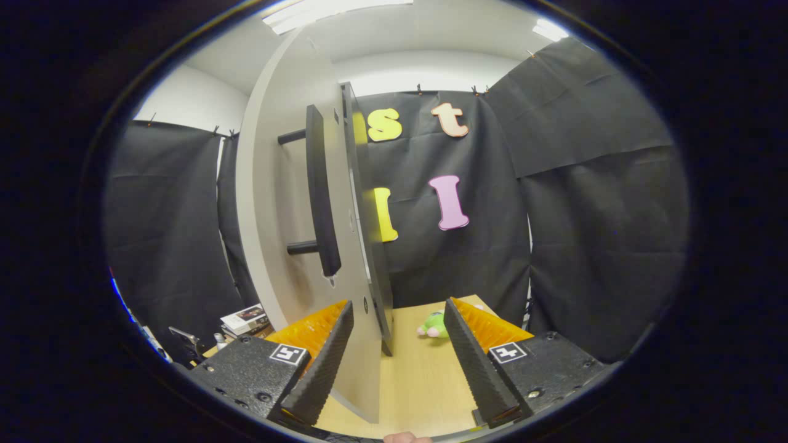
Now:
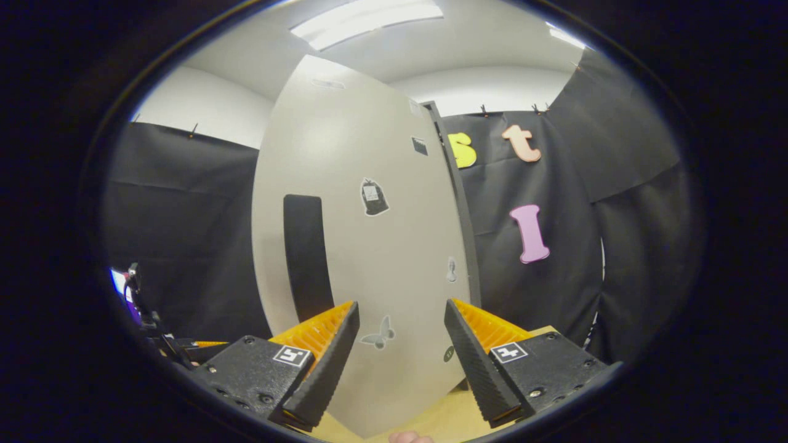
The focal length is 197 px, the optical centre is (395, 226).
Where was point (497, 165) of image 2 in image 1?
[421, 138]
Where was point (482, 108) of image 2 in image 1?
[418, 87]
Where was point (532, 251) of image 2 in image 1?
[450, 219]
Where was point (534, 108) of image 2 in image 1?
[473, 89]
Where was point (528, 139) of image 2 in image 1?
[457, 116]
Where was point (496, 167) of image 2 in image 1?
[420, 140]
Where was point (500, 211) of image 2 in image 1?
[420, 180]
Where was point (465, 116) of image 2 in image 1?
[398, 93]
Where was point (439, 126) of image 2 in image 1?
[346, 104]
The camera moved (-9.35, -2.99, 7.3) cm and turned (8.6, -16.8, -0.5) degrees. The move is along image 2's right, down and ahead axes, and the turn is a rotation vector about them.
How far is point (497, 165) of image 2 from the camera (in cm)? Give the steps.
Same point in image 1: (421, 138)
Lens distortion: too large to triangulate
Depth by eye ~ 83.2 cm
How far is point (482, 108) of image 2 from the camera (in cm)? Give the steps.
Same point in image 1: (418, 87)
Lens distortion: too large to triangulate
Depth by eye ~ 89.4 cm
